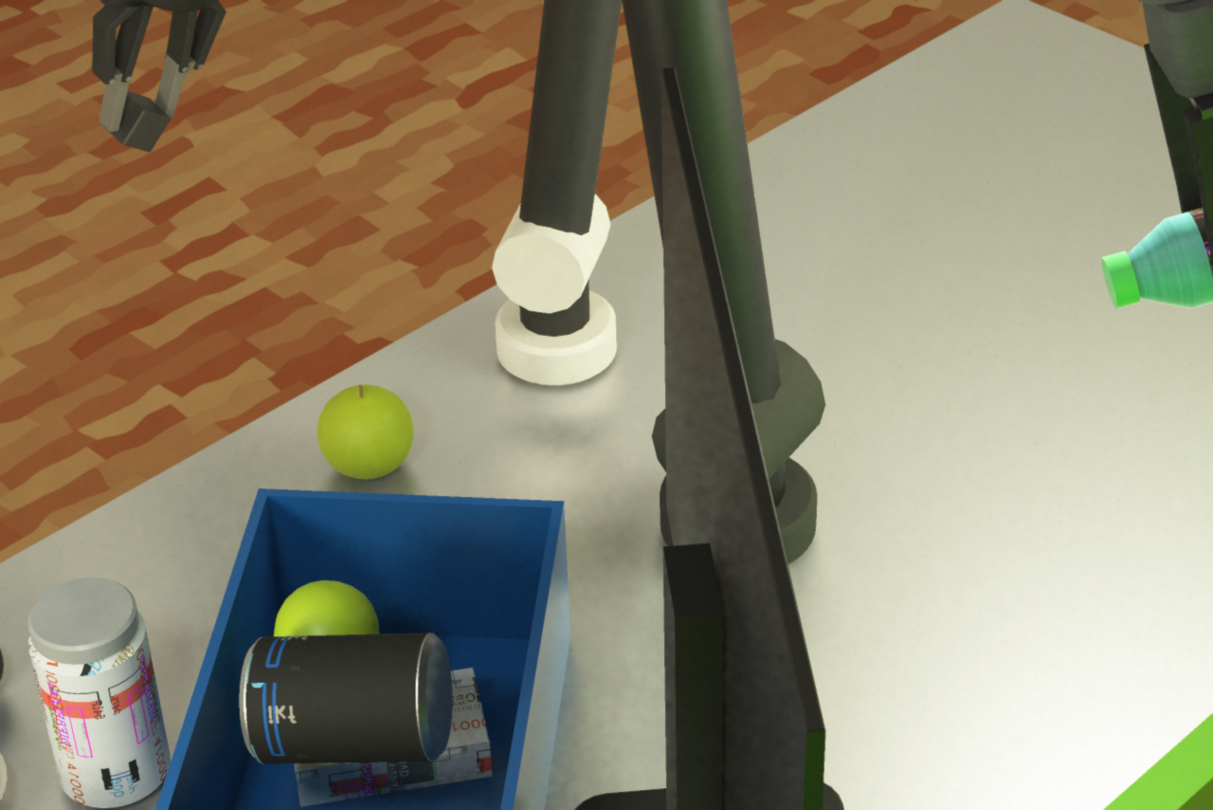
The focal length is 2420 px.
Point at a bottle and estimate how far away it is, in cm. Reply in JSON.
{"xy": [1165, 266], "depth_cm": 134.7}
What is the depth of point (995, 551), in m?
1.689
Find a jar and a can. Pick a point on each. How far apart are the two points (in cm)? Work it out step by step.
Jar: pixel (99, 692), depth ≈ 145.1 cm
Can: pixel (346, 698), depth ≈ 137.5 cm
Offset in the image plane ≈ 15.7 cm
Depth offset = 145.1 - 137.5 = 7.6 cm
Distance = sqrt(offset in the image plane^2 + depth offset^2) = sqrt(15.7^2 + 7.6^2) = 17.4 cm
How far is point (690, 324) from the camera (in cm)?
131.2
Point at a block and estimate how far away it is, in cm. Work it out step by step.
Pixel: (140, 122)
Edges: (121, 143), (154, 103)
Size in the image = sqrt((154 - 121)^2 + (143 - 103)^2) = 52 px
Real size ≈ 4.0 cm
Depth = focal length * real size / size in the image = 2420 * 4.0 / 52 = 186.2 cm
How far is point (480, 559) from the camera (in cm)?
158.5
